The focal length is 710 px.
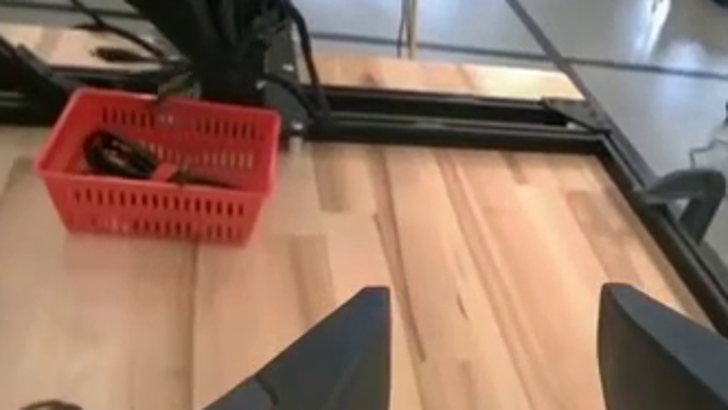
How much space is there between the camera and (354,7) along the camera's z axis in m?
3.108

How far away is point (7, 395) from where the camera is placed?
1.328 feet

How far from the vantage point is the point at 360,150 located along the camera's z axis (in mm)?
650

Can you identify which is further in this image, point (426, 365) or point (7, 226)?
point (7, 226)

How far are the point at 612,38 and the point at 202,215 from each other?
3.261m

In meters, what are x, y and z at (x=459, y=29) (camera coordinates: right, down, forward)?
(0.432, -0.784, 3.139)

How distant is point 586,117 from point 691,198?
5.57 inches

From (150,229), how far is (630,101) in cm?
265.5

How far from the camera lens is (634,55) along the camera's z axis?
3.230 m

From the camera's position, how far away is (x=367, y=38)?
286.5 centimetres

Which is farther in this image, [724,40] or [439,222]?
[724,40]

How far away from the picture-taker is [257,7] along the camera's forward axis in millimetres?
542

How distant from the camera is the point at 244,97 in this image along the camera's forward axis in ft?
1.953

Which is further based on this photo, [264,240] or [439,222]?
[439,222]

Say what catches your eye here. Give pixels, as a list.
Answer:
- red basket [165,167]

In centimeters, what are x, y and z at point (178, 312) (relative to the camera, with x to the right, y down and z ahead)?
(-11.7, 6.8, 46.8)

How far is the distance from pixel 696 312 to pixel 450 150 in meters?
0.263

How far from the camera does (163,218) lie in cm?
50.1
